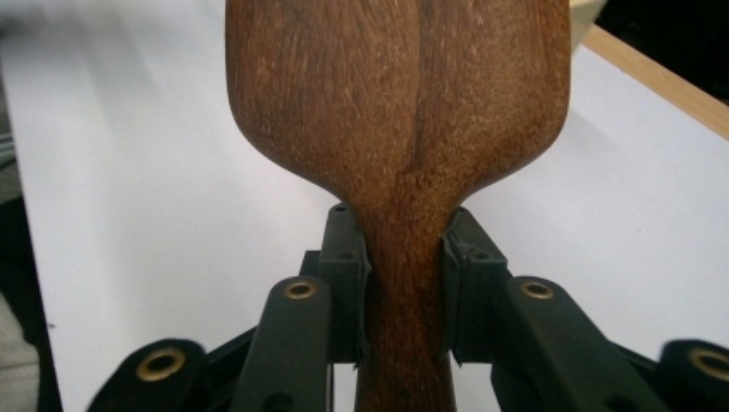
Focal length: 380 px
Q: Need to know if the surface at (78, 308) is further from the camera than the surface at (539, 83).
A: Yes.
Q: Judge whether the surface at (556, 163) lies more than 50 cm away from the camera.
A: No.
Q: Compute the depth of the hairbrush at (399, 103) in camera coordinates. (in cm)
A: 8.3 cm.
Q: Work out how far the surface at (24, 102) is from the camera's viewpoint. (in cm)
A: 27.1 cm.
